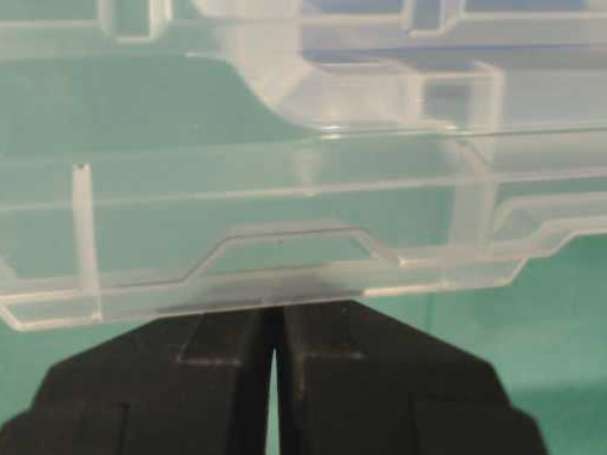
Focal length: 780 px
Compute the norm of the vector from pixel column 592, row 420 to pixel column 504, row 368. Answer in millimeters. Just the number.
68
What's the range from the camera to pixel column 557, row 294? Answer in millimeters. Just the number.
411
Can you tell how far pixel column 565, row 269 is from the camera? Answer in millimeters. Just the number.
407
Could you estimate how far pixel column 504, row 368 is from the camera? Answer in millimeters. Just the number.
420
